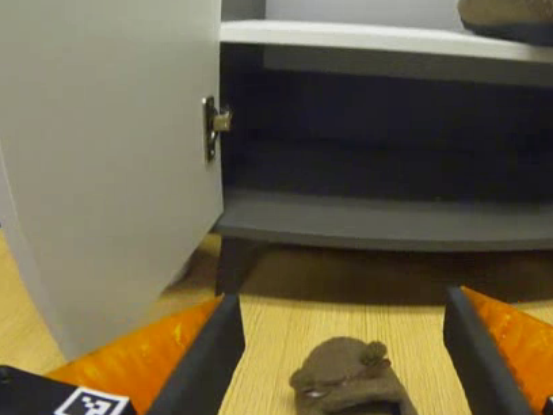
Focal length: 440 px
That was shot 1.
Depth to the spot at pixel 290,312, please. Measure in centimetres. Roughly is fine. 53 centimetres
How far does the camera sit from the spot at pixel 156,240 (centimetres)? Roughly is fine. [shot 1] 34 centimetres
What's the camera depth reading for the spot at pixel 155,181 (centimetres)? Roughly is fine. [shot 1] 32 centimetres
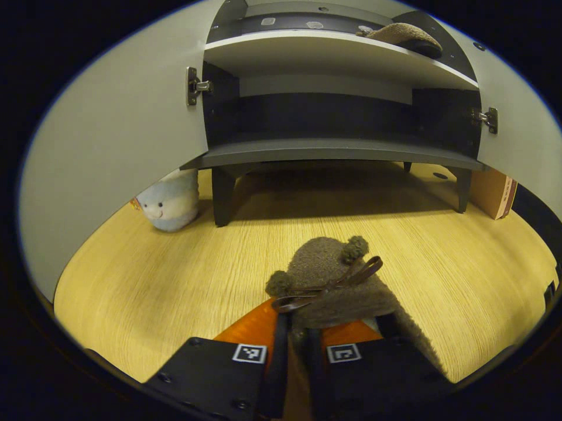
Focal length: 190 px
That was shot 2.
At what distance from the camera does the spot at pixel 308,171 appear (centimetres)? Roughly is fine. 52 centimetres
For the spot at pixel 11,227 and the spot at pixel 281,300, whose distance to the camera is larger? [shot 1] The spot at pixel 281,300
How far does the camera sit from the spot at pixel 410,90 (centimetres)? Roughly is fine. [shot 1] 65 centimetres
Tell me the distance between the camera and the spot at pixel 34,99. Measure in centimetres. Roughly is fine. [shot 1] 18 centimetres
